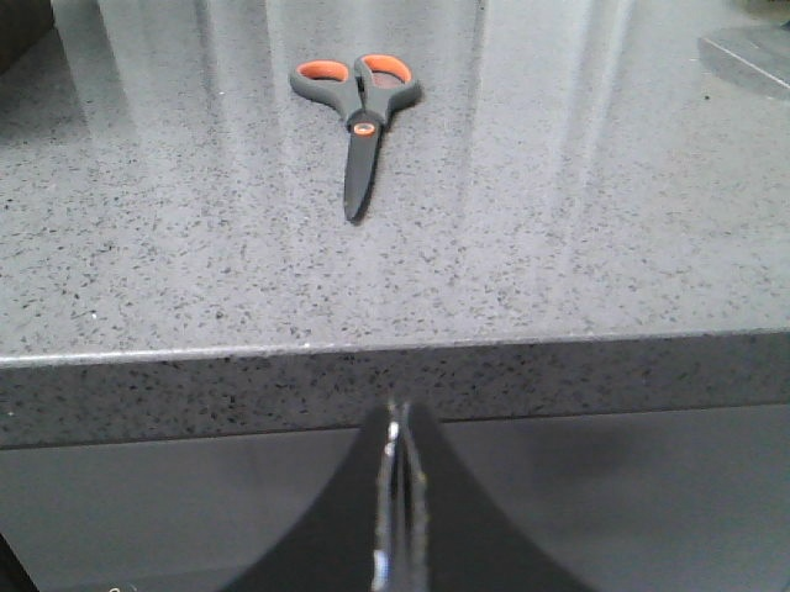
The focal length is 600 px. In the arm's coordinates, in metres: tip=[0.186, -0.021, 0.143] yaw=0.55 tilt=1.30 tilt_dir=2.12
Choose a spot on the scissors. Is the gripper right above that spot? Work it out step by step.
Scissors: pixel (354, 104)
Where the gripper would land: (406, 565)
Error right in the image ≈ -0.021 m
Error up in the image ≈ 0.264 m
Image right, in the arm's axes = (cos(yaw), sin(yaw)) = (cos(0.55), sin(0.55)) = (0.853, 0.523)
Image up, in the arm's axes = (-sin(yaw), cos(yaw)) = (-0.523, 0.853)
Move = error right × image right + error up × image up = -0.021 × (0.853, 0.523) + 0.264 × (-0.523, 0.853) = (-0.156, 0.214) m
New position = tip + move = (0.186, -0.021) + (-0.156, 0.214) = (0.030, 0.193) m
Distance to move = √((-0.156)² + 0.214²) = 0.265 m
Lined up (within 0.02 m)? 0.265 ≥ 0.02, so no
